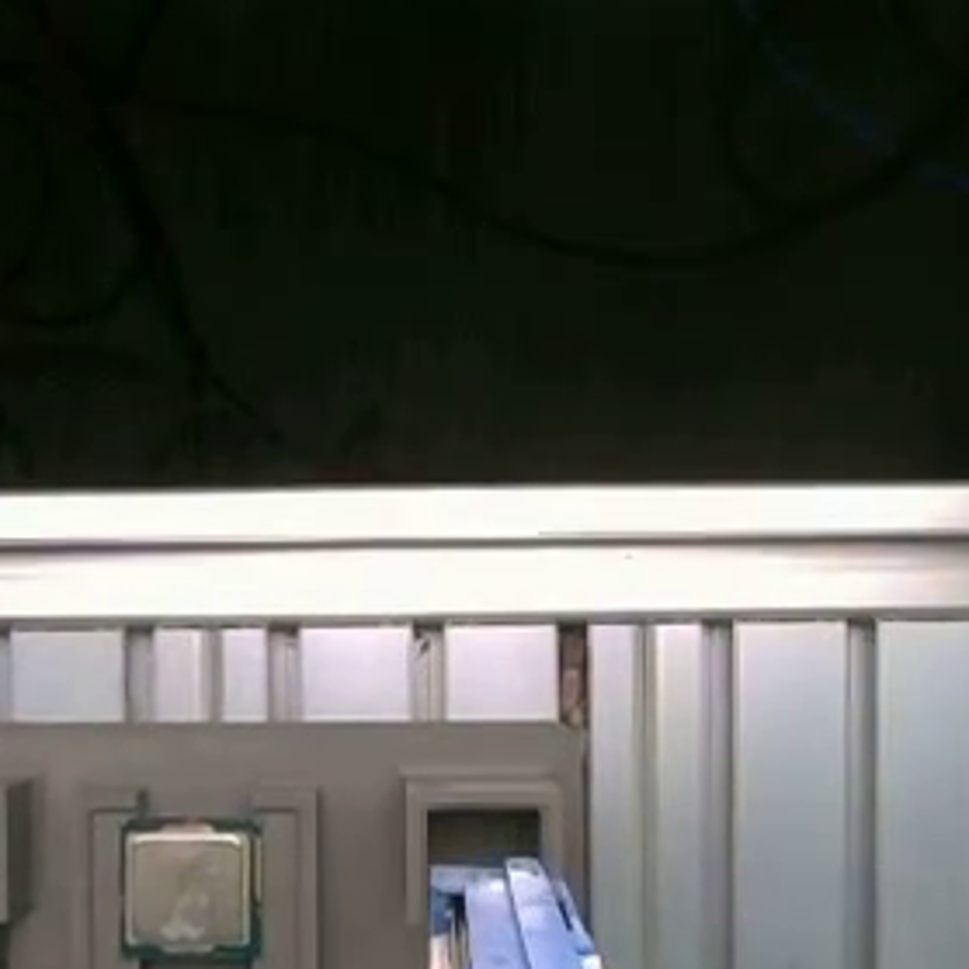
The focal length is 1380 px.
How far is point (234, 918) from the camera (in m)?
0.357
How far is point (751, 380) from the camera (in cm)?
119.5
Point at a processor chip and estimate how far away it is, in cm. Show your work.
Pixel: (192, 870)
Opposite edges: (189, 821), (189, 956)
Size in the image = 956 − 821 = 135 px
Real size ≈ 3.5 cm
Depth = focal length × real size ÷ size in the image = 1380 × 3.5 ÷ 135 = 35.8 cm
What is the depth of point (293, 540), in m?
0.375
